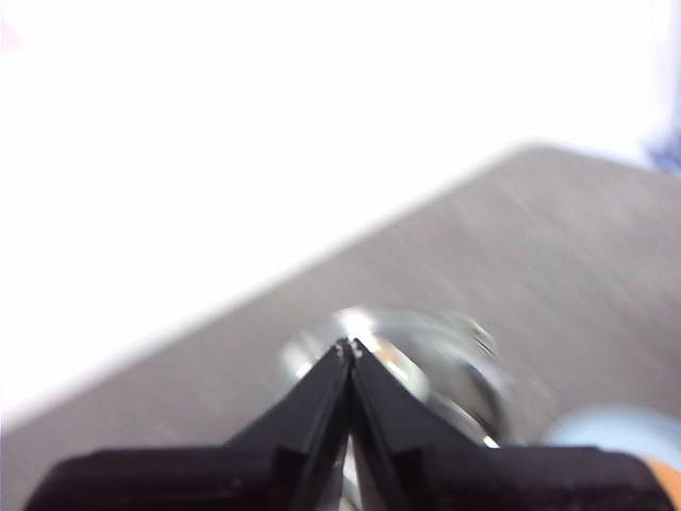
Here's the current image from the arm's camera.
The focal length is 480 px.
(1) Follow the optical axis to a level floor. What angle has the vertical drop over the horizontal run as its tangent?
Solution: Approximately 33 deg.
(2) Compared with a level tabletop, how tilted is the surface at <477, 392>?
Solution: Approximately 84 deg.
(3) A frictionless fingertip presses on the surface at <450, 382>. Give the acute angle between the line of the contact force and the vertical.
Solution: Approximately 80 deg.
